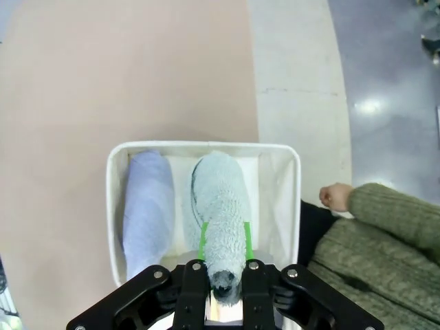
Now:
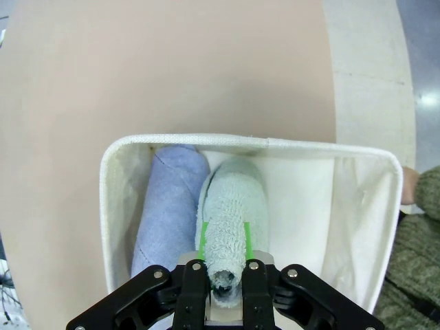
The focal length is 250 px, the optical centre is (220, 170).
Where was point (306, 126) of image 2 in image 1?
[237, 135]
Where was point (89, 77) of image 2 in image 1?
[77, 103]
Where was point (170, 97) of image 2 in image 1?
[141, 119]
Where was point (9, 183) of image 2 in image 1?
[7, 190]
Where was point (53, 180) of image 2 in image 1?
[49, 184]
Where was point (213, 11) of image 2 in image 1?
[170, 54]
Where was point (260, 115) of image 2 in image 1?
[204, 129]
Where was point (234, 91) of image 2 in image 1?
[185, 113]
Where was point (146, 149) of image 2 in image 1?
[126, 155]
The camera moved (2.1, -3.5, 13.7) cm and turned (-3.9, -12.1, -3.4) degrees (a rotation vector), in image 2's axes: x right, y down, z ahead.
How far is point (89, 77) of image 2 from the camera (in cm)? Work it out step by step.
In image 1: (77, 103)
Lens distortion: too large to triangulate
Depth ≈ 31.9 cm
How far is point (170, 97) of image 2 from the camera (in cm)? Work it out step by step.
In image 1: (141, 119)
Lens distortion: too large to triangulate
Depth ≈ 32.4 cm
